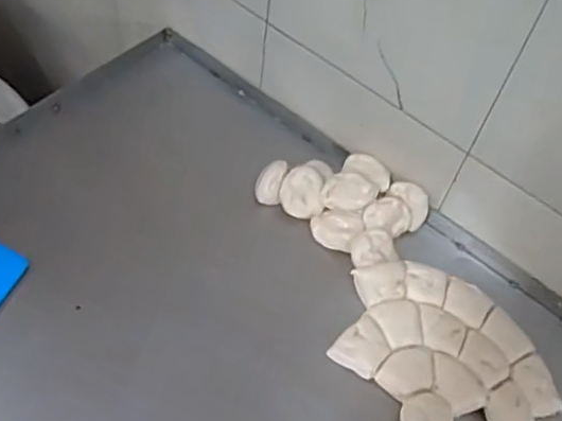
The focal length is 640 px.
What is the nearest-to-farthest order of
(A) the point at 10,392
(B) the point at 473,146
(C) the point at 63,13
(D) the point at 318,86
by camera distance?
(A) the point at 10,392 → (B) the point at 473,146 → (D) the point at 318,86 → (C) the point at 63,13

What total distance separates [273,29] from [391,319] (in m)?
0.384

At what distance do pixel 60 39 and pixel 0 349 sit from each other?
2.294 feet

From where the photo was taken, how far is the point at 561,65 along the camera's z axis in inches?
22.41

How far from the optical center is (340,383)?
657 mm

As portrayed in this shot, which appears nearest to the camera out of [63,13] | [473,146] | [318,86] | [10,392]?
[10,392]

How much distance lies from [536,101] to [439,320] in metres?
0.254

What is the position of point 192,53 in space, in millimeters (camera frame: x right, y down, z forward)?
(-128, -227, 941)

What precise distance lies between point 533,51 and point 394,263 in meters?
0.275

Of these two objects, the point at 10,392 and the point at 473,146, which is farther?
the point at 473,146

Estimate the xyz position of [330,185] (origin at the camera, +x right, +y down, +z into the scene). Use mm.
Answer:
(60, -31, 774)

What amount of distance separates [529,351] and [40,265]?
0.551m

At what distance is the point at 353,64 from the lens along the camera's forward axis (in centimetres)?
74.9

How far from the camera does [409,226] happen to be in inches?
30.92

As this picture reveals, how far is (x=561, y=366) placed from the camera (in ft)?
2.417

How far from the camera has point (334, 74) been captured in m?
0.782

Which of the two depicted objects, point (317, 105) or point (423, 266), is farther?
point (317, 105)

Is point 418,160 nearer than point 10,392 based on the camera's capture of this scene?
No

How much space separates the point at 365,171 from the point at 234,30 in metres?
0.252

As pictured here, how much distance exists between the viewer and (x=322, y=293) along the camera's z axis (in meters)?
0.717

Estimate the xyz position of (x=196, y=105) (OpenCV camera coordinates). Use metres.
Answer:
(-0.115, -0.143, 0.884)

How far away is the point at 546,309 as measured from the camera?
74.9cm

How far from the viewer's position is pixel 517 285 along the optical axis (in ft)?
2.516
